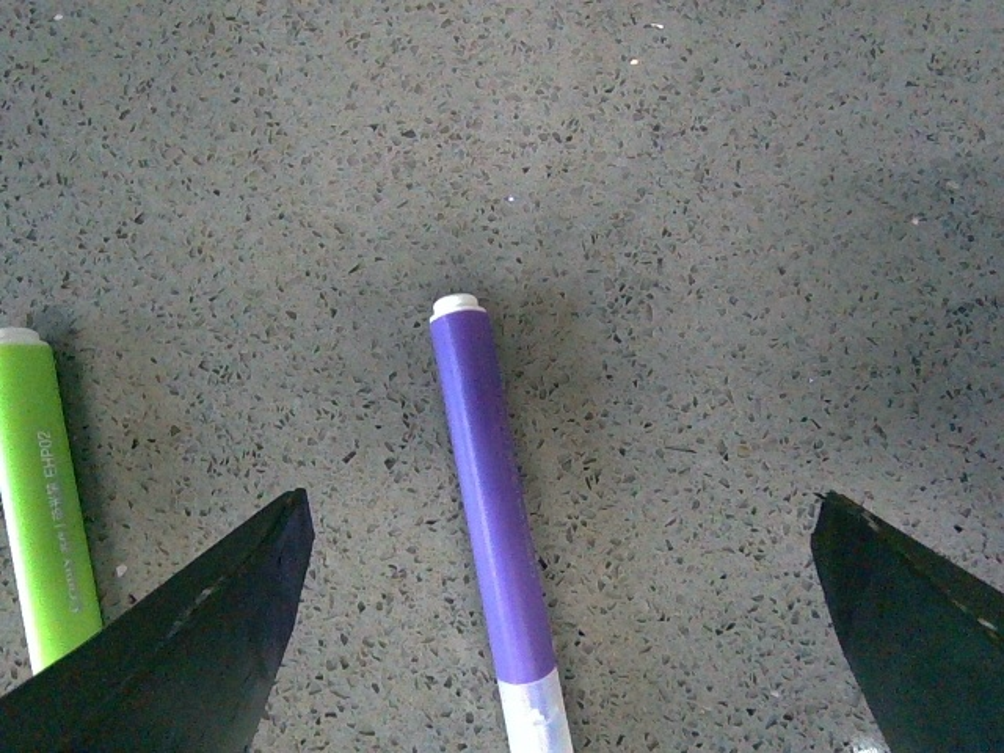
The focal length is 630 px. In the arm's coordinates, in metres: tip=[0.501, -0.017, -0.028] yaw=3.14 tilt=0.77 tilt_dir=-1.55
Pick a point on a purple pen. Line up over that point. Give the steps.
Purple pen: at (494, 520)
Going straight down, the gripper lands at: (537, 526)
Offset right in the image ≈ -0.011 m
Offset up in the image ≈ 0.002 m
Image right, in the arm's axes = (cos(yaw), sin(yaw)) = (cos(3.14), sin(3.14)) = (-1.000, 0.002)
Image up, in the arm's axes = (-sin(yaw), cos(yaw)) = (-0.002, -1.000)
Move = offset right × image right + offset up × image up = -0.011 × (-1.000, 0.002) + 0.002 × (-0.002, -1.000) = (0.011, -0.002) m
New position = tip + move = (0.501, -0.017) + (0.011, -0.002) = (0.512, -0.019) m
Length of the move = √(0.011² + (-0.002)²) = 0.011 m
Lined up to begin with (within 0.02 m)? 0.011 < 0.02, so yes
